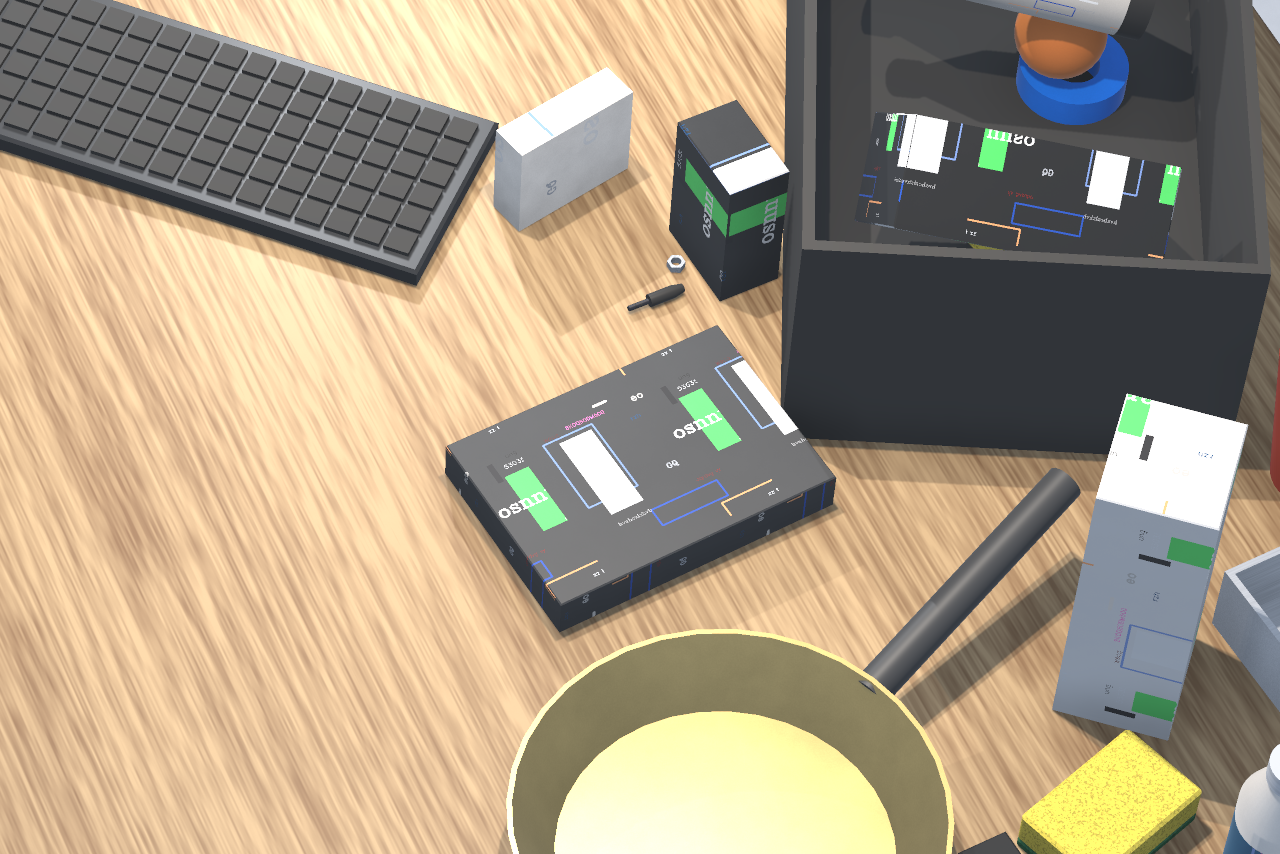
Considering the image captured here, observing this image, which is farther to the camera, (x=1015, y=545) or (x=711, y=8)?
(x=711, y=8)

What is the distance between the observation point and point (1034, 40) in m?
2.82

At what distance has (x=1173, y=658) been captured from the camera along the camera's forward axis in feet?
8.27

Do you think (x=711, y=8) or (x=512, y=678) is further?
(x=711, y=8)

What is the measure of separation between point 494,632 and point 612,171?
0.34 metres

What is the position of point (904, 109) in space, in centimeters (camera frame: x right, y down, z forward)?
(16.3, -19.5, 285.7)

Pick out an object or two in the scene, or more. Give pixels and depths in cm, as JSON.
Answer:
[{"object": "plug", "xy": [659, 296], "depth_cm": 275.1}, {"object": "box", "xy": [728, 200], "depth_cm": 268.8}]

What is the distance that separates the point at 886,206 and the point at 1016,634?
0.832 ft

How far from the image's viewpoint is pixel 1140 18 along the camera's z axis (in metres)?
2.77

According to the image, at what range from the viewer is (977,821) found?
2543mm

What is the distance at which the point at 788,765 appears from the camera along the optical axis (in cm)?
255.5

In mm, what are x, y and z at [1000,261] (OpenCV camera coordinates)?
(199, -91, 2569)

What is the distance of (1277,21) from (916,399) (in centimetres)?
132.4

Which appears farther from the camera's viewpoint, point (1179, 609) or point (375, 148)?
point (375, 148)

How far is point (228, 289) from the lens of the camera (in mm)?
2748

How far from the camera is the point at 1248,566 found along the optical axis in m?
2.60

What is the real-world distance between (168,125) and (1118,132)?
0.58 meters

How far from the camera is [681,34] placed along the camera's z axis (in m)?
2.89
